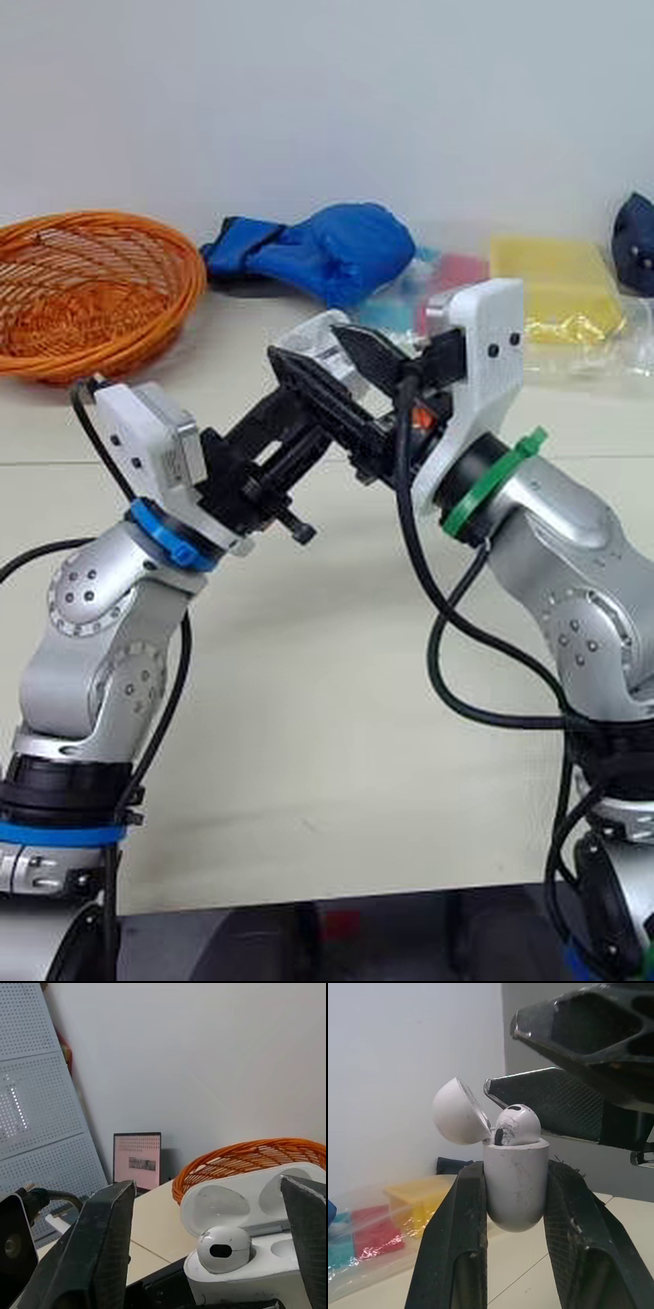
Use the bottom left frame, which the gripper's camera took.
**I want to know how far the surface at x=247, y=1145 is from the camera.**
Approximately 0.695 m.

**Out of the surface at x=278, y=1237 and the surface at x=202, y=1038, which is closer in?**
The surface at x=278, y=1237.

**Work out which of the surface at x=129, y=1152 and the surface at x=222, y=1033 is closer to the camera.**
The surface at x=222, y=1033.

**Has the surface at x=278, y=1178 got more than 0.06 m of space between it and the camera?**
Yes.

